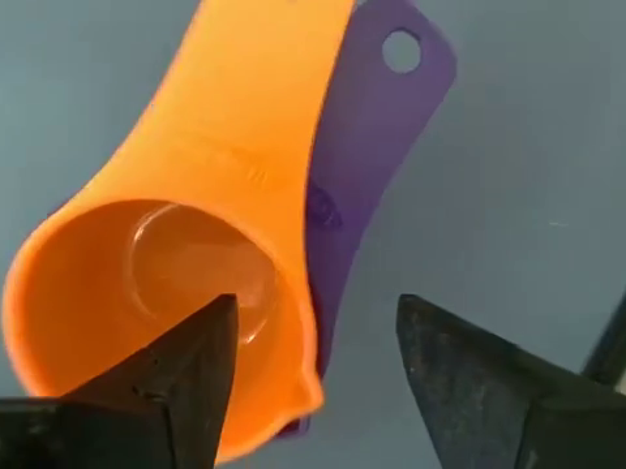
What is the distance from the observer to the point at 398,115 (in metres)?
0.168

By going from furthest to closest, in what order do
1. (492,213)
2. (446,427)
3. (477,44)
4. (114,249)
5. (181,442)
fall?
(492,213)
(477,44)
(114,249)
(446,427)
(181,442)

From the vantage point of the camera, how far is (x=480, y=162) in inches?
7.04

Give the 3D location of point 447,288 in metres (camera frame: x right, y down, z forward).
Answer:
(0.061, 0.025, 0.196)

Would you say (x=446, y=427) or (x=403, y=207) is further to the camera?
(x=403, y=207)

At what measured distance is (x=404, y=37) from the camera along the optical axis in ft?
0.524

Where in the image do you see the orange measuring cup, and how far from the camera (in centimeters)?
(166, 282), 15.2 centimeters

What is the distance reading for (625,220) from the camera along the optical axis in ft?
0.622

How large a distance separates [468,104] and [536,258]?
0.076 meters

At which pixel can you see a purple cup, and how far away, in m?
[361, 143], 0.170 m

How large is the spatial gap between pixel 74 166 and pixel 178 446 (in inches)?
5.49

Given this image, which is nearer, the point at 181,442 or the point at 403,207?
the point at 181,442

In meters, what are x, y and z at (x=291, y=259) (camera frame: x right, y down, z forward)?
(-0.005, 0.006, 0.099)

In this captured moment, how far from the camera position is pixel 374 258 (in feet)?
0.616

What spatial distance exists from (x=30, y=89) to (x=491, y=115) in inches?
7.03

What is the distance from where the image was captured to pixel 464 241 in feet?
0.622

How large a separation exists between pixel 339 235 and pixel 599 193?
4.38 inches

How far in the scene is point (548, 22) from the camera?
6.46 inches

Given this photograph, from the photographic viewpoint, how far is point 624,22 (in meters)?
0.167
